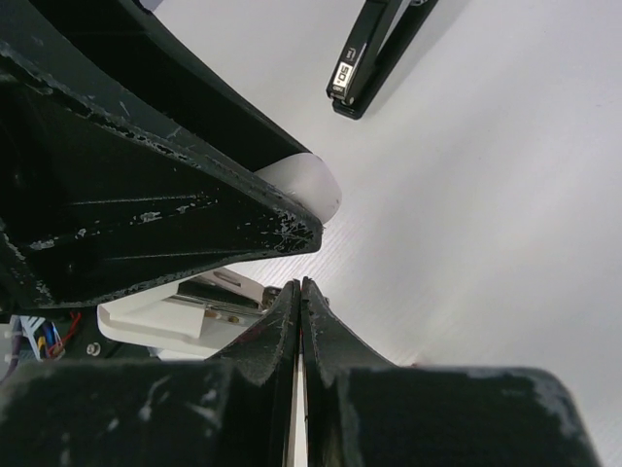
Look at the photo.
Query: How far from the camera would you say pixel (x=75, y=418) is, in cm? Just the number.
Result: 3.1
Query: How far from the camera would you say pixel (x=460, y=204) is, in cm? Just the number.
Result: 29.6
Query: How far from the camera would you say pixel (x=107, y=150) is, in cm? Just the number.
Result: 9.0
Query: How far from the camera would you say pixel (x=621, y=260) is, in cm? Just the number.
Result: 24.6
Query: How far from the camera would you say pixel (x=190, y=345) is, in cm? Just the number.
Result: 16.0
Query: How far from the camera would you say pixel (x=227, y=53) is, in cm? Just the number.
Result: 44.4
